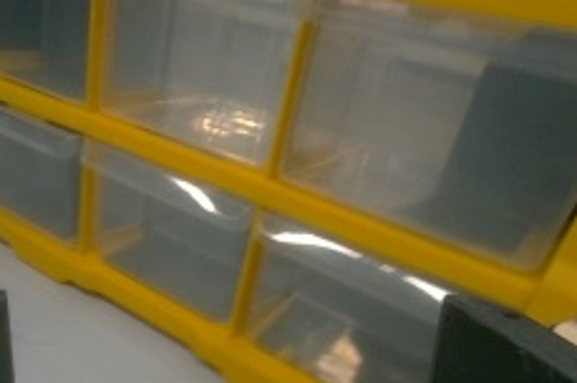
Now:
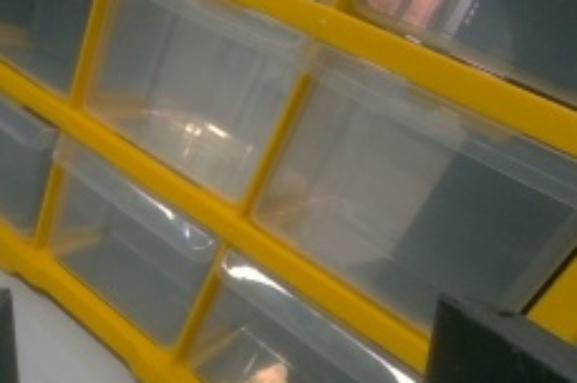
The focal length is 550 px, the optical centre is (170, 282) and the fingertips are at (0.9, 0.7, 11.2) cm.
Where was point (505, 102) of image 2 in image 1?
out of view
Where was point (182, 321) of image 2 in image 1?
[233, 294]
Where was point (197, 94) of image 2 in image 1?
[209, 74]
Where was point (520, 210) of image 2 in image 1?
[555, 108]
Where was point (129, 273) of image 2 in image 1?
[174, 259]
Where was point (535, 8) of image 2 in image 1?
out of view
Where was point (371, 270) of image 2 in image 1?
[415, 206]
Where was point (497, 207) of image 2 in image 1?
[533, 115]
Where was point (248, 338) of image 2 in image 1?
[304, 303]
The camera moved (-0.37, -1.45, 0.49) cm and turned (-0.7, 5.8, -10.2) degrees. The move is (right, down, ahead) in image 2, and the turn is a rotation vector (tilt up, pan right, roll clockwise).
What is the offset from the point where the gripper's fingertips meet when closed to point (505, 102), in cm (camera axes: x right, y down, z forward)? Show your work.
Match in image 1: out of view, so can't triangulate
Depth by eye ~ 18.4 cm
Right of the camera = (x - centre x) * depth / focal length = (505 - 170) * 18.4 / 550 = 11.2 cm
Down from the camera = (y - centre y) * depth / focal length = (102 - 282) * 18.4 / 550 = -6.0 cm
From the fingertips = (right, down, depth) - fingertips = (11.2, -6.0, 18.4) - (0.9, 0.7, 11.2) = (10.3, -6.7, 7.2) cm
Between the fingers? no
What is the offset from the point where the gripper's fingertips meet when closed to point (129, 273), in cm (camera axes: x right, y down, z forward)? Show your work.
Match in image 1: (174, 259)
Lens distortion: small
Corrected for the turn = (174, 259) rotated by (0.7, -5.8, 10.2) degrees = (123, 248)
Parallax in y = 248 - 273 = -25 px
Pixels from centre = 248 - 282 = -34 px
Depth = (focal length * move down - pixels from centre * move ahead) / parallax = (550 * (-1.45) - (-34) * 0.49) / (-25) = (-797.5 - (-16.66)) / (-25) = -780.84 / (-25) = 31.2 cm
Right of the camera = (x - centre x) * depth / focal length = (129 - 170) * 31.2 / 550 = -2.3 cm
Down from the camera = (y - centre y) * depth / focal length = (273 - 282) * 31.2 / 550 = -0.5 cm
From the fingertips = (right, down, depth) - fingertips = (-2.3, -0.5, 31.2) - (0.9, 0.7, 11.2) = (-3.2, -1.2, 20.0) cm
Between the fingers? no
